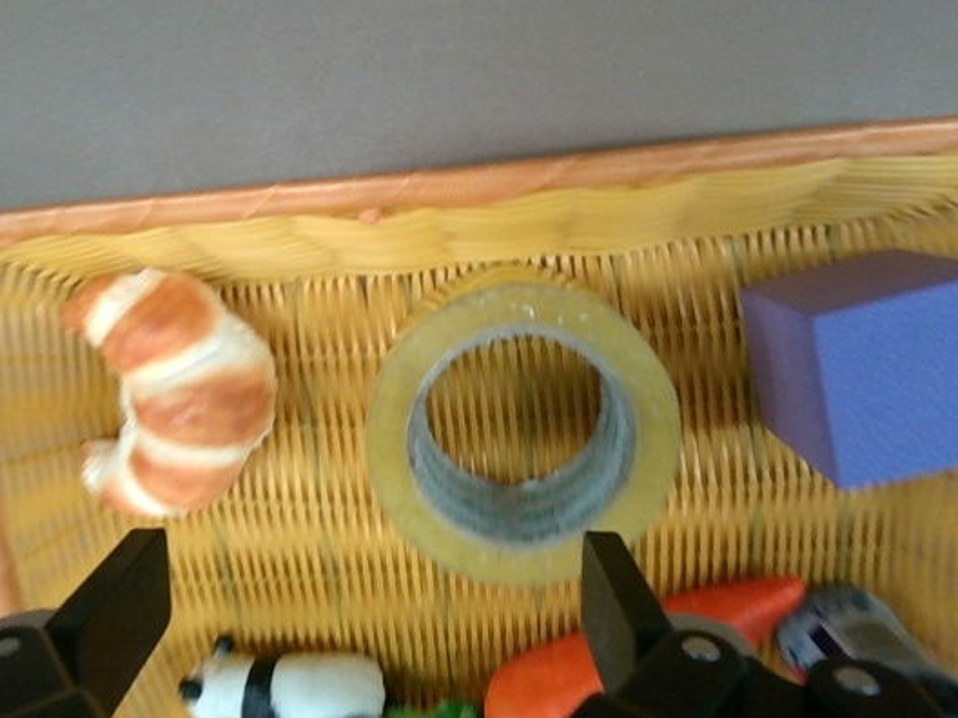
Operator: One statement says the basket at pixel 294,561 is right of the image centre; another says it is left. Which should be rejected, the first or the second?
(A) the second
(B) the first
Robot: B
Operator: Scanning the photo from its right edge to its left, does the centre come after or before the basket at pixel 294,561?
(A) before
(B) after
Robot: A
